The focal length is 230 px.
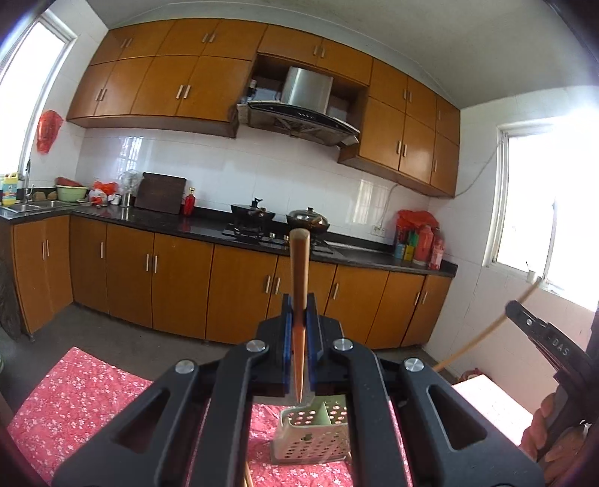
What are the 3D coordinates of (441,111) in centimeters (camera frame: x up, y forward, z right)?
(129.5, 164.0, 139.4)

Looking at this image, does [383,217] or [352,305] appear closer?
[352,305]

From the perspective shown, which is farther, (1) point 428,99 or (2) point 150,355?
(1) point 428,99

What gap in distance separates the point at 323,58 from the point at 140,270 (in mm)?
1996

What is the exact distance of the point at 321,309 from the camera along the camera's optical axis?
1493 millimetres

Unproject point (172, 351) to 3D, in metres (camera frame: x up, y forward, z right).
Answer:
(-0.687, 1.208, -0.816)

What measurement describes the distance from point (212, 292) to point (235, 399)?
1392 mm

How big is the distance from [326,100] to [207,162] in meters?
1.06

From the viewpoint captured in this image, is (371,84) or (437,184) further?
(437,184)

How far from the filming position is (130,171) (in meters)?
1.49

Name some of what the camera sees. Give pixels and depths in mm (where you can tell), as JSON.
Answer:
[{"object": "wooden chopstick", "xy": [300, 270], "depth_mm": 96}, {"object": "sink", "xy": [34, 206]}, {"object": "pale green perforated utensil holder", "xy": [313, 436], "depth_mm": 229}, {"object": "stove", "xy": [254, 236], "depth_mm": 1465}, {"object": "range hood", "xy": [303, 112], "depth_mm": 1335}, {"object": "red floral tablecloth", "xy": [79, 393]}]

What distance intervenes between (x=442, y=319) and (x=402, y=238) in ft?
2.88

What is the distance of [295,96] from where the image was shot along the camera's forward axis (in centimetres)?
143.7

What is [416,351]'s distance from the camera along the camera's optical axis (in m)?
1.81

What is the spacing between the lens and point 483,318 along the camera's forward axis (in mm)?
1308

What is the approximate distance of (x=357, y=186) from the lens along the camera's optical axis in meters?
1.99

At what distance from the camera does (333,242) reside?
6.656ft

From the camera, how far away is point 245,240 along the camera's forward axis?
1.36 meters
